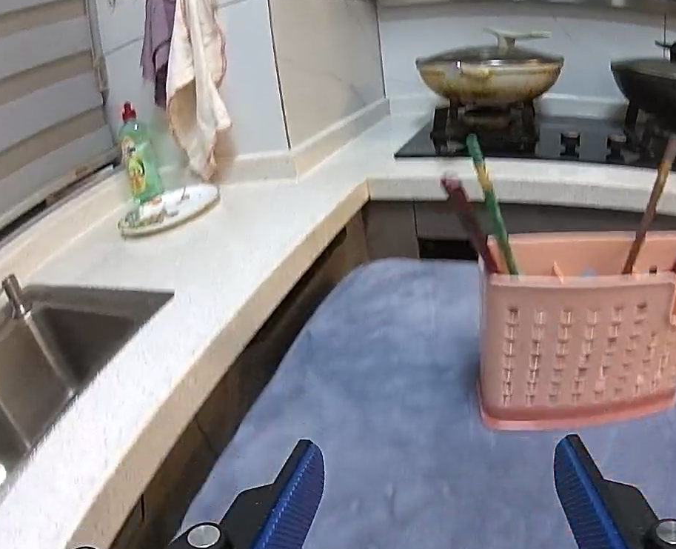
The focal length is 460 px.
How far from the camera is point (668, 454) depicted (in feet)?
0.90

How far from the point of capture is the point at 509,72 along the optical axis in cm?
77.5

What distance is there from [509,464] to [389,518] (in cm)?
10.3

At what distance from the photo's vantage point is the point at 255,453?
1.225 ft

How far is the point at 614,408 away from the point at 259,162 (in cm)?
73.8

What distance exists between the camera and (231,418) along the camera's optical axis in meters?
0.48

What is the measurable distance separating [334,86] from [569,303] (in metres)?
0.84

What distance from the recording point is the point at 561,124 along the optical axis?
96.4cm

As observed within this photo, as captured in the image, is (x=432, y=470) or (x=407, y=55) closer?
(x=432, y=470)

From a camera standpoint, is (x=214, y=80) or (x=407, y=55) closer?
(x=214, y=80)

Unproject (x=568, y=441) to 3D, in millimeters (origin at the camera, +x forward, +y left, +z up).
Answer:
(98, -57, -42)

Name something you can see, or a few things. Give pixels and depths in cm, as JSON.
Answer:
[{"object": "blue-grey mat", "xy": [435, 547], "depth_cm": 26.6}, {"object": "plate", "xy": [169, 210], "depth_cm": 81.4}, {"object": "green soap bottle", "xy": [139, 155], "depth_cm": 90.6}, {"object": "white counter", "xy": [129, 387], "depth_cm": 39.5}, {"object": "pink perforated utensil holder", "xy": [583, 347], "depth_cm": 29.0}]

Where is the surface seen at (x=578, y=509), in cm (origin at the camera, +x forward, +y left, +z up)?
(8.2, -5.3, -5.3)

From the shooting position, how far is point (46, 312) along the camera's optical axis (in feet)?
2.12

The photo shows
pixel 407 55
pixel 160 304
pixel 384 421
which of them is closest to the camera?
pixel 384 421

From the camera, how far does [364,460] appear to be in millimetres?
346

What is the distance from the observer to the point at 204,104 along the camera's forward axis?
30.82 inches

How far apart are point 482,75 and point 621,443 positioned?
2.343 feet
